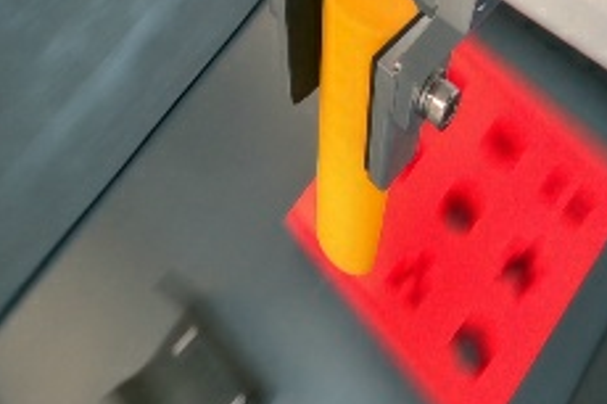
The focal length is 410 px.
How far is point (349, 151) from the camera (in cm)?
14.9
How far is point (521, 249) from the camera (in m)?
0.370
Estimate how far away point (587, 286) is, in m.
0.399
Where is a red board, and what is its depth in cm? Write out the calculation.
Position in the image: (497, 220)
Edges: (376, 334), (589, 132)
Size in pixels = √((589 − 376)² + (334 − 132)²) = 294 px
Real size ≈ 28.9 cm
Distance from the camera = focal length × real size ÷ size in pixels = 410 × 28.9 ÷ 294 = 40.3 cm
